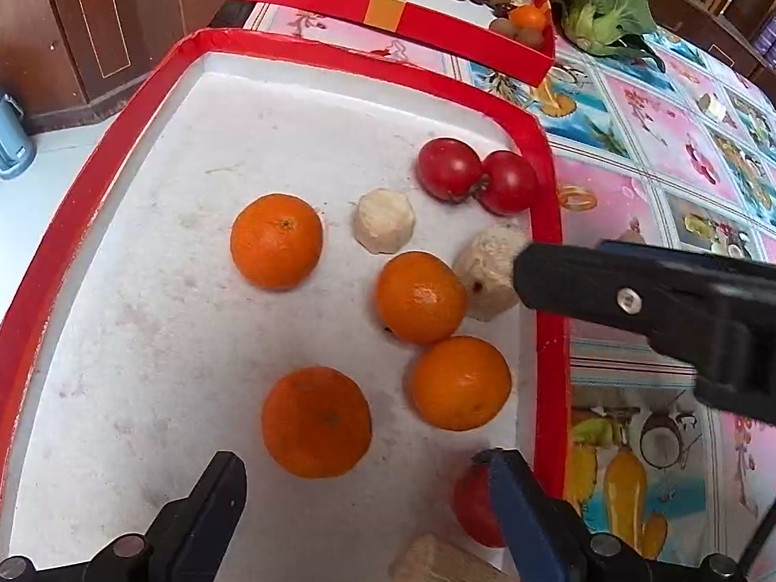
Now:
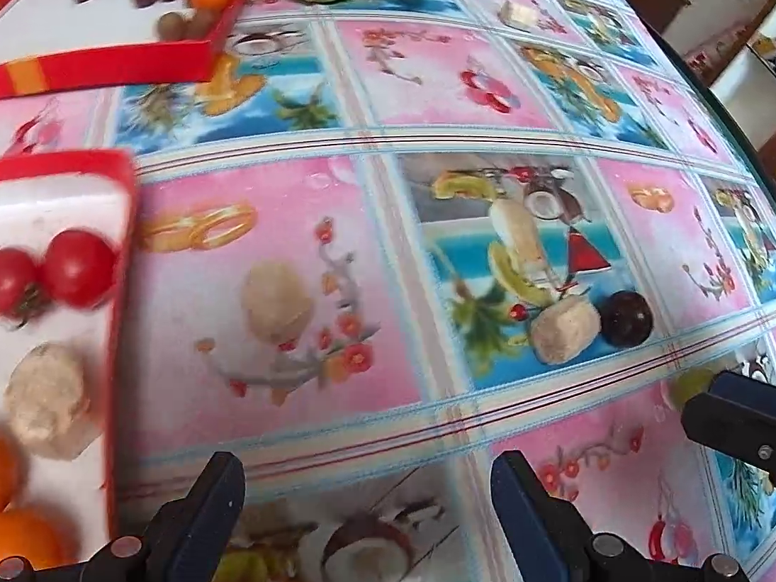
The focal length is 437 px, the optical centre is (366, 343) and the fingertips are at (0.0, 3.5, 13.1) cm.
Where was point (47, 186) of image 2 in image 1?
[444, 110]
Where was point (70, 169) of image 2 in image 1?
[474, 106]
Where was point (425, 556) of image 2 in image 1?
[687, 449]
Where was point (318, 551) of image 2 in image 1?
[639, 429]
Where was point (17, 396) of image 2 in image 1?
[492, 250]
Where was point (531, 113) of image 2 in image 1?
[726, 188]
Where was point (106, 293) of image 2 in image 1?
[524, 209]
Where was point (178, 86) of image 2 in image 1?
[515, 81]
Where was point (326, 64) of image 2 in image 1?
[609, 107]
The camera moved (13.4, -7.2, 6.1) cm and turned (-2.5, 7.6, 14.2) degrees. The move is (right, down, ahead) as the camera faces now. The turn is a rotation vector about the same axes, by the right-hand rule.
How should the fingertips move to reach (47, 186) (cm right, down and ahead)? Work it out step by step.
Same point in image 1: (444, 110)
Lens distortion: too large to triangulate
Estimated depth ≈ 15.6 cm
Right of the camera ≈ -15.1 cm
Down from the camera ≈ -7.4 cm
From the fingertips = (right, down, depth) - fingertips = (-15.1, -7.4, 15.6) - (0.0, 3.5, 13.1) = (-15.1, -10.9, 2.5) cm
Between the fingers? no
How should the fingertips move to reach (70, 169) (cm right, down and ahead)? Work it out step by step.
Same point in image 1: (474, 106)
Lens distortion: too large to triangulate
Estimated depth ≈ 15.3 cm
Right of the camera ≈ -13.4 cm
Down from the camera ≈ -7.9 cm
From the fingertips = (right, down, depth) - fingertips = (-13.4, -7.9, 15.3) - (0.0, 3.5, 13.1) = (-13.4, -11.4, 2.2) cm
Between the fingers? no
